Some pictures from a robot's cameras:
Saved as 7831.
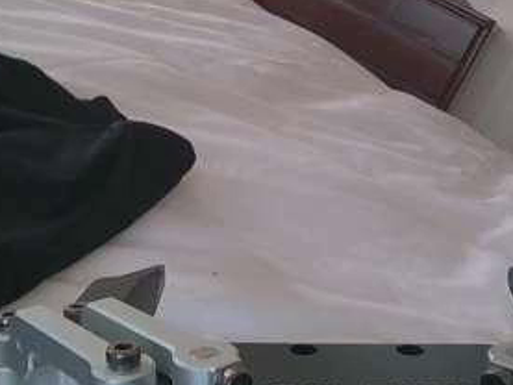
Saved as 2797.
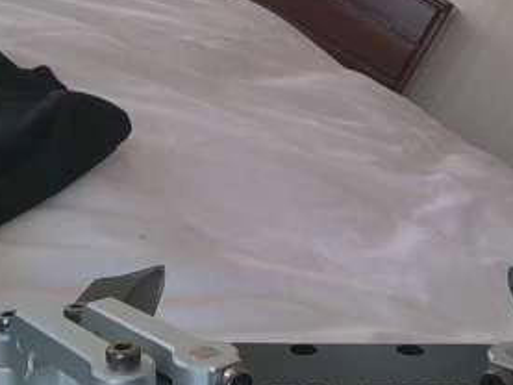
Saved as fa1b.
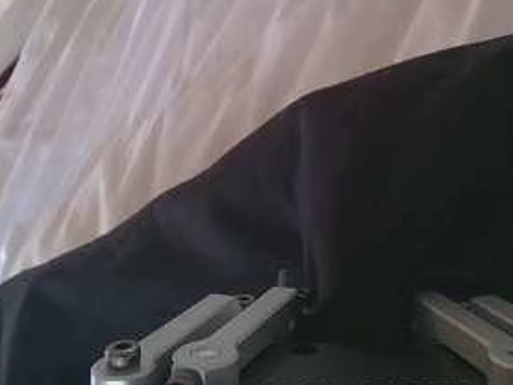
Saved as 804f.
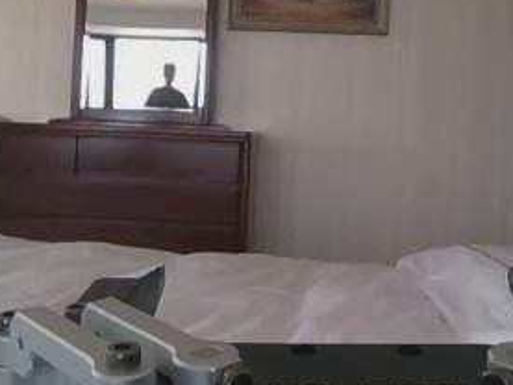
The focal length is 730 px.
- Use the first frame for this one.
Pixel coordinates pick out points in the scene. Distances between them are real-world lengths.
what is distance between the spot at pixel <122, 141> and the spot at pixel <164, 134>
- 0.043 meters
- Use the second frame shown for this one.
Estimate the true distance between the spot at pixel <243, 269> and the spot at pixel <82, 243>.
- 0.124 meters
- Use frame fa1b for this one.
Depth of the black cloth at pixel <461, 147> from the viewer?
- 0.175 meters
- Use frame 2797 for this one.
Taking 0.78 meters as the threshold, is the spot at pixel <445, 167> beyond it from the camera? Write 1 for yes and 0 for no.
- 1
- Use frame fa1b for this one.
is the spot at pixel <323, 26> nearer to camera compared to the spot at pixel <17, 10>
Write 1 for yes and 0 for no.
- 1
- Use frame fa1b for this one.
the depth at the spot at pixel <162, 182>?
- 0.439 meters
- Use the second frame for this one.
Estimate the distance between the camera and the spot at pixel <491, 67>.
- 3.397 meters
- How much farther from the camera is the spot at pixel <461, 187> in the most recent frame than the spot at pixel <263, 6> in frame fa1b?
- 3.114 meters
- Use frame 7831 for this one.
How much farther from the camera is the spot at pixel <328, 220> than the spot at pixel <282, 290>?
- 0.132 meters
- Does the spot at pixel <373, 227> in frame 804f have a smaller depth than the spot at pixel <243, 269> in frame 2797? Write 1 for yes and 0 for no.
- 0
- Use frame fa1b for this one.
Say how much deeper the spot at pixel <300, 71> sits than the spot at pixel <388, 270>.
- 0.206 meters
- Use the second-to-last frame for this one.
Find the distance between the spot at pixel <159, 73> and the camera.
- 0.552 meters
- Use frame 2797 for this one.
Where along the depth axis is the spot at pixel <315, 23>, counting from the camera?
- 3.126 meters
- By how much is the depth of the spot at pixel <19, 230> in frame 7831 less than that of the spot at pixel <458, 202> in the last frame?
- 3.198 meters
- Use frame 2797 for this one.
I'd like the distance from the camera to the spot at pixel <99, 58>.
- 0.713 meters
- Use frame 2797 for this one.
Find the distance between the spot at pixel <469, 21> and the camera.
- 3.383 meters
